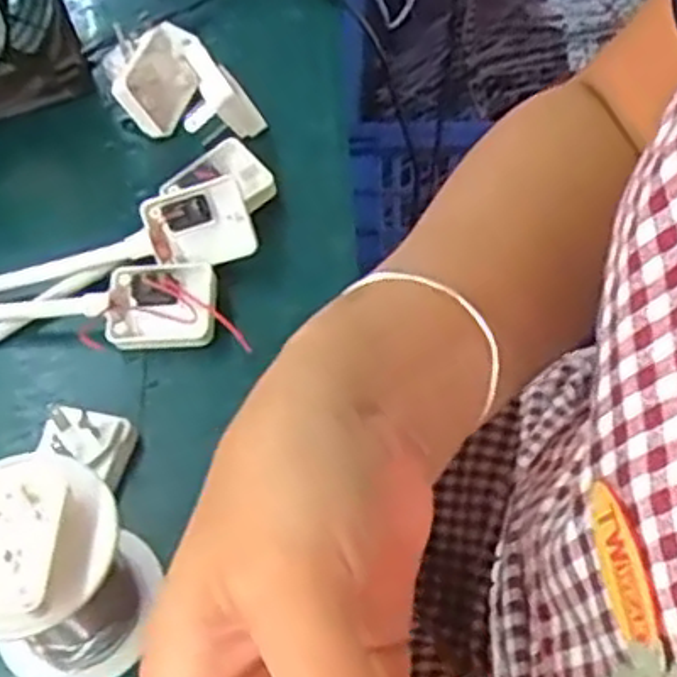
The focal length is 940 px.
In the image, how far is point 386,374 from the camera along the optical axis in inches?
10.17

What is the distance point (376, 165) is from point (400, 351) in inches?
26.53

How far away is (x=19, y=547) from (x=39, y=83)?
310 millimetres

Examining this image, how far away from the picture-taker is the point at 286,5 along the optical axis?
0.570 metres

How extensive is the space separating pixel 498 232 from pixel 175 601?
168 millimetres

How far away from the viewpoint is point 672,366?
0.217 metres

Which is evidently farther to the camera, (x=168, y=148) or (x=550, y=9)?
(x=550, y=9)

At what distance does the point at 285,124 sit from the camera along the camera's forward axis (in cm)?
50.6

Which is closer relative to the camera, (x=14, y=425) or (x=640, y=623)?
(x=640, y=623)

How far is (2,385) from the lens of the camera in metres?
0.424

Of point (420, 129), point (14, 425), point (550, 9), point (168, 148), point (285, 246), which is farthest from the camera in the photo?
point (550, 9)

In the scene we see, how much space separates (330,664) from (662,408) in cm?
9.5

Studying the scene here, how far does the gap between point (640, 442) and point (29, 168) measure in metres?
0.412

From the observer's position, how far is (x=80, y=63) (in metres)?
0.523

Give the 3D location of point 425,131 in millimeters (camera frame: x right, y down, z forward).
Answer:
(84, -200, 928)

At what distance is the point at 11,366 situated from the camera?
0.433 m

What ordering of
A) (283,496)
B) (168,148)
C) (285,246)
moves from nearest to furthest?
(283,496), (285,246), (168,148)

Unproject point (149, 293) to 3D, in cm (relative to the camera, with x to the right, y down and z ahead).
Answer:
(-8.6, -2.0, 42.9)

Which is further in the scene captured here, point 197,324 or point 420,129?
point 420,129

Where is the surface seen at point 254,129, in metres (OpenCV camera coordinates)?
(-0.044, -0.108, 0.496)

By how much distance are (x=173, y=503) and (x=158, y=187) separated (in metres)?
0.174

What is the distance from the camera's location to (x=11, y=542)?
30.4 cm

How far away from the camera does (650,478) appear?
0.701ft
